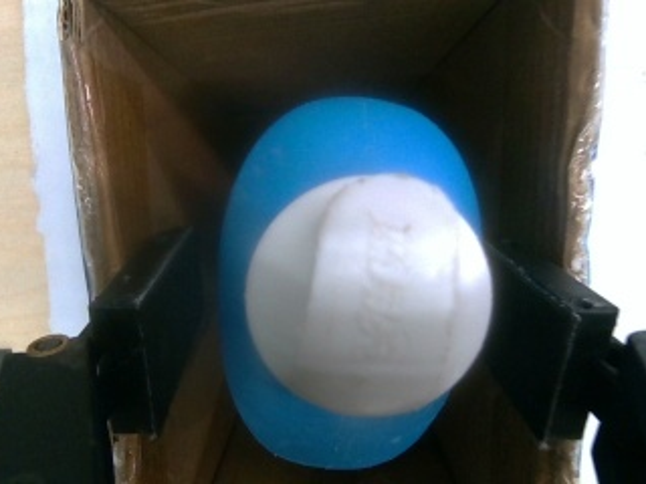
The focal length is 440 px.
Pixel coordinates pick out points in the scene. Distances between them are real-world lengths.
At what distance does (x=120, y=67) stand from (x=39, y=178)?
0.204 metres

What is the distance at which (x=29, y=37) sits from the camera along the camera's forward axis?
0.806ft

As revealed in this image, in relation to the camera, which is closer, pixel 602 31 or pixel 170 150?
pixel 602 31

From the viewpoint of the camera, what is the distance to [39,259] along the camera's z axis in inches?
10.41

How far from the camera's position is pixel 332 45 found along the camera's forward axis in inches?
4.48

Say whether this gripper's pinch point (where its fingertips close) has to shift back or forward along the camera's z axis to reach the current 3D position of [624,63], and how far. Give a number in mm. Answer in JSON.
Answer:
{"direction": "forward", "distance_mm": 127}

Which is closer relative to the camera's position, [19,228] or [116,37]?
[116,37]

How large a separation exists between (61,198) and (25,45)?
0.095m

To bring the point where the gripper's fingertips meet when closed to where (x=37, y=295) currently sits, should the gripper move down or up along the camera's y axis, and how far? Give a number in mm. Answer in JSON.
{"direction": "down", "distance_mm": 27}

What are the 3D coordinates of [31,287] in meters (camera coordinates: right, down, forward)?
(-0.189, 0.029, 0.267)

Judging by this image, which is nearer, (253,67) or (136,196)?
(136,196)

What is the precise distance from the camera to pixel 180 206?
12.5cm

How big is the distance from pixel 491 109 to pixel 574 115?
0.060ft

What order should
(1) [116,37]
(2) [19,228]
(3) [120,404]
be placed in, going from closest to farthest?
(3) [120,404] → (1) [116,37] → (2) [19,228]

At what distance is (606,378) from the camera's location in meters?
0.068

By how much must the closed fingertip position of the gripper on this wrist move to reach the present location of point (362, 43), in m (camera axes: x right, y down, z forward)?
(0.010, -0.059, 0.000)

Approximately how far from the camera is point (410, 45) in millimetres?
120

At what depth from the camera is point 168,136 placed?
11.7cm

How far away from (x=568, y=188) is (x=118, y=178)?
0.305 feet

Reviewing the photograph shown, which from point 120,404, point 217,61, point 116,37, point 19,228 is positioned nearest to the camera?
point 120,404

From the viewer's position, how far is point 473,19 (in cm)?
10.1

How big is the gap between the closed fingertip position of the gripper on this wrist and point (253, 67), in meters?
0.064

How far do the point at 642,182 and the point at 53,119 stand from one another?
33.3 centimetres

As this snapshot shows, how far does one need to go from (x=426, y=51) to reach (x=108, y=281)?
0.106 m

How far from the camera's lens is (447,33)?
0.110 m

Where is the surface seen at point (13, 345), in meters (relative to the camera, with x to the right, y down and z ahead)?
(-0.205, 0.069, 0.272)

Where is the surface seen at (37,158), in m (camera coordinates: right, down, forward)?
(-0.175, -0.052, 0.254)
